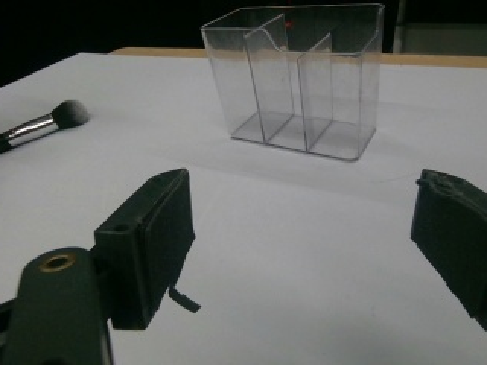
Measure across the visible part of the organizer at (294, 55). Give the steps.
Actual size: about 13.1 cm
Opposite edges: (215, 81), (378, 81)
Apparent size = 378 - 215 = 163 px
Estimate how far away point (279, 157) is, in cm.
28.2
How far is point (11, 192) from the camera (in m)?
0.296
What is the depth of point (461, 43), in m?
1.429
